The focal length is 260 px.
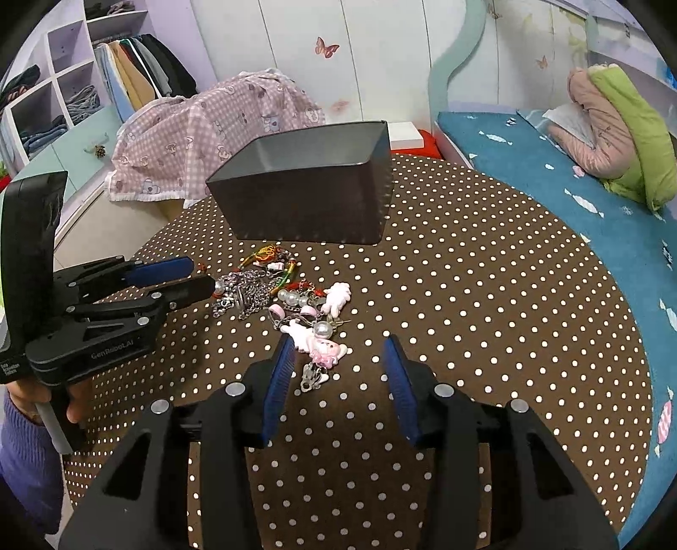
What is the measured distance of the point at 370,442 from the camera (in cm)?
11.0

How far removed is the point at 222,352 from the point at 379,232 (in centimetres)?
14.3

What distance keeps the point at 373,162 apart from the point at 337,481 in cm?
18.6

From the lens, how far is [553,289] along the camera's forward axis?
13.7 centimetres

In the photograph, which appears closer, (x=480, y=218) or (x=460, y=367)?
(x=460, y=367)

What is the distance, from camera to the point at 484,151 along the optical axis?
80.6cm

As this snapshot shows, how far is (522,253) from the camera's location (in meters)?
0.162

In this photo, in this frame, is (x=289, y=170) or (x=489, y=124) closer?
(x=289, y=170)

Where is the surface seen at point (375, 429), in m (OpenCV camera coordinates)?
(0.019, 0.077, 0.114)

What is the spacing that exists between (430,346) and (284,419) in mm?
91

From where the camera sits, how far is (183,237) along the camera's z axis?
0.278m

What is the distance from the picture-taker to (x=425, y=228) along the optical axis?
19.9 centimetres

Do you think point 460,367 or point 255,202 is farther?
point 255,202

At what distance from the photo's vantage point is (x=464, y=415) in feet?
0.200

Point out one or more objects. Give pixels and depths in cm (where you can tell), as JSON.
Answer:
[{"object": "red bench", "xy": [432, 149], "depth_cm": 105.4}, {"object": "blue bed", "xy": [590, 182]}, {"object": "grey metal box", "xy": [309, 203], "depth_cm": 18.3}]

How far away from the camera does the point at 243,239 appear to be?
0.240 meters

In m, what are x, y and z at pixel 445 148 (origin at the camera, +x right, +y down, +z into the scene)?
(0.511, -0.606, 1.062)

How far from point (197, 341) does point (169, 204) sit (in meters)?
1.004
